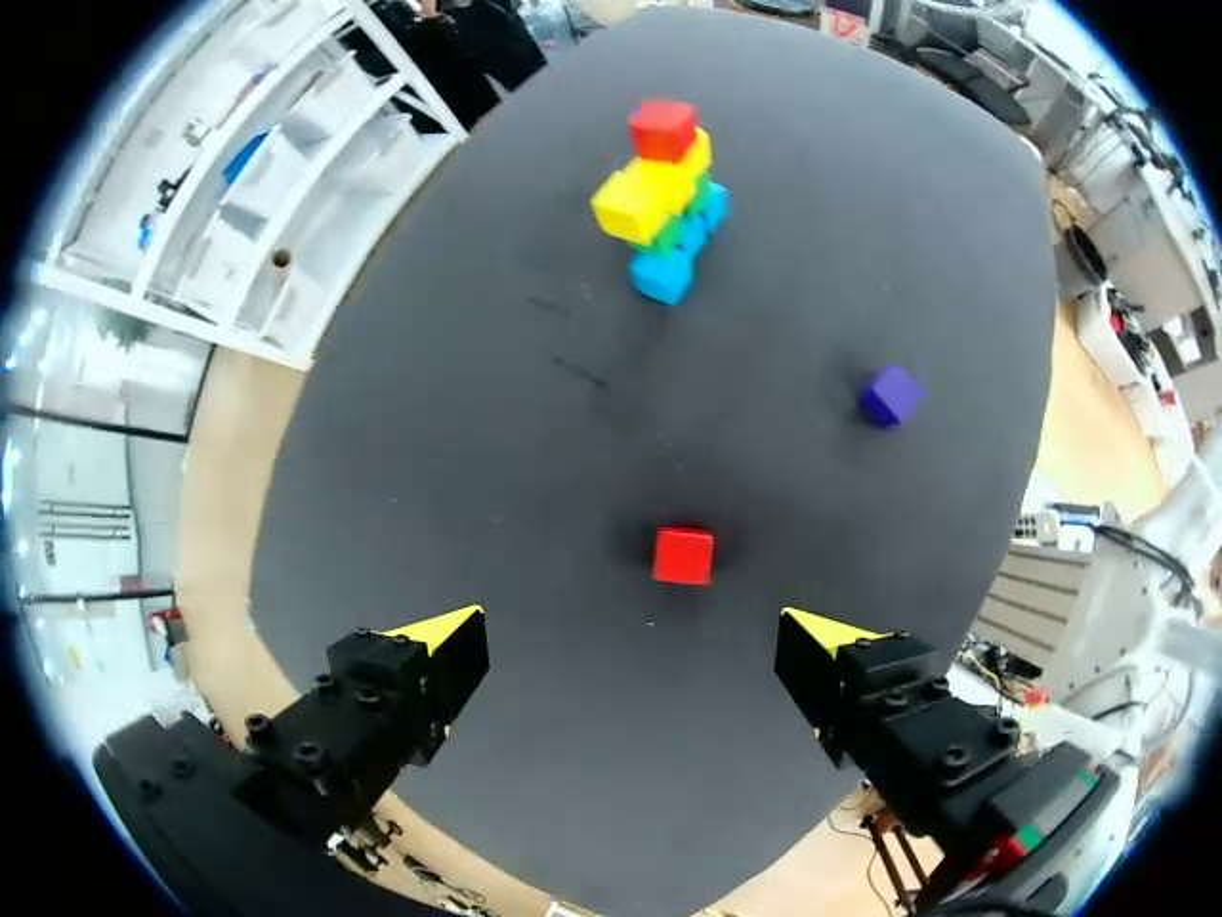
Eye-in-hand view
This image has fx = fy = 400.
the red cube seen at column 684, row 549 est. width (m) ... 0.03
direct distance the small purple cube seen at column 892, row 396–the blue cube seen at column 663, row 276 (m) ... 0.17
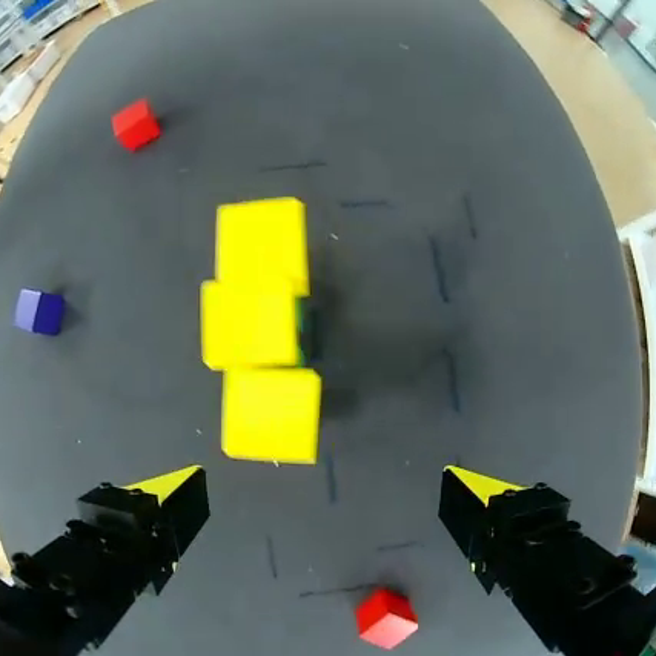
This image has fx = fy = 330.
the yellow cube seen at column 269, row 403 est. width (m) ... 0.03
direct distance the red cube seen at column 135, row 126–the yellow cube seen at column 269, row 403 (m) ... 0.25
